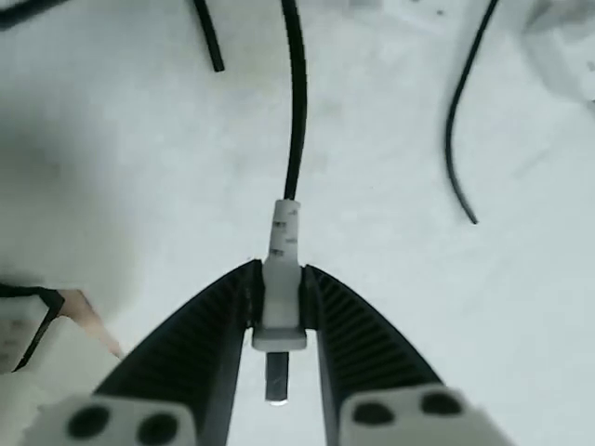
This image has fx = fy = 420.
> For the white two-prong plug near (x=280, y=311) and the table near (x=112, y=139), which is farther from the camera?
The table.
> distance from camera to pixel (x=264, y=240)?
21.6 centimeters.
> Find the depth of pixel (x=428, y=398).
7.6 centimeters.
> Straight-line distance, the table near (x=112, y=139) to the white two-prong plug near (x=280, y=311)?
11.4 centimeters.
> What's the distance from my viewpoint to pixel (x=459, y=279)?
25.7 centimeters.
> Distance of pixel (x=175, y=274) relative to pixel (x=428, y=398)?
15.4 centimeters.
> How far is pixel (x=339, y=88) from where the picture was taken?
20.6 centimeters.
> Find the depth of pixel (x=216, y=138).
19.6 centimeters.
